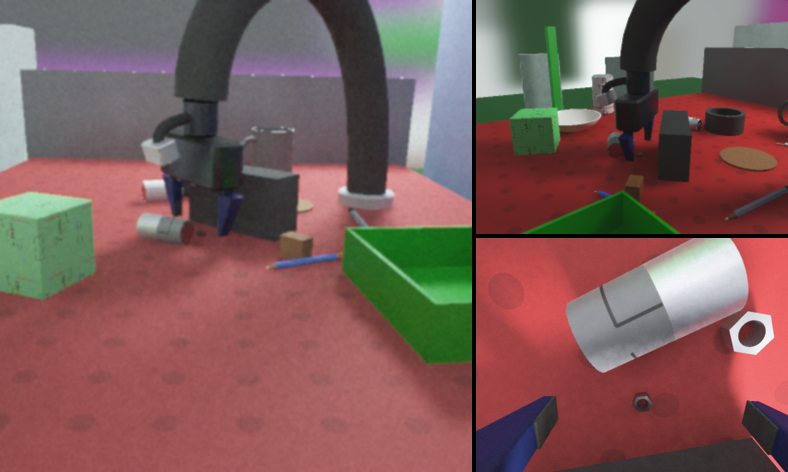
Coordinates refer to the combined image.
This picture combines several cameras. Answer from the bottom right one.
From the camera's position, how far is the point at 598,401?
11.5 cm

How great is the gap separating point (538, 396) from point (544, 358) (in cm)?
2.4

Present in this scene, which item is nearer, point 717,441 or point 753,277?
point 753,277

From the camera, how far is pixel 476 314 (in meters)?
0.098

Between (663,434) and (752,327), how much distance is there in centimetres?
7.9

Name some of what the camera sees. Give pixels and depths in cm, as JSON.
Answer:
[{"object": "battery", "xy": [659, 302], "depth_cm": 6.6}, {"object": "nut", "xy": [642, 406], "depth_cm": 11.4}]

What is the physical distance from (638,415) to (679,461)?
0.037 metres

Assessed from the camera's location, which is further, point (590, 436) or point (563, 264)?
point (590, 436)

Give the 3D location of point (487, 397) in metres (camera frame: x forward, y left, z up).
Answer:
(0.113, 0.082, -0.024)

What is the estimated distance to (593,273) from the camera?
93 mm

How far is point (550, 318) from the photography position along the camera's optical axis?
0.100 meters

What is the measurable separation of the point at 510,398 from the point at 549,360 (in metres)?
0.034

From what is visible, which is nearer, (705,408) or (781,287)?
(781,287)

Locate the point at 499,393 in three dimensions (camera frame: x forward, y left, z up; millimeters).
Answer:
(112, 75, -22)

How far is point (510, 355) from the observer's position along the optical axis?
10.5 centimetres

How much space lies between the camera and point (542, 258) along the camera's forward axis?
9.1 centimetres

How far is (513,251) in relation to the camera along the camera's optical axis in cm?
9.0

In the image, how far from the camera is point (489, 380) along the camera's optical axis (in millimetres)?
109
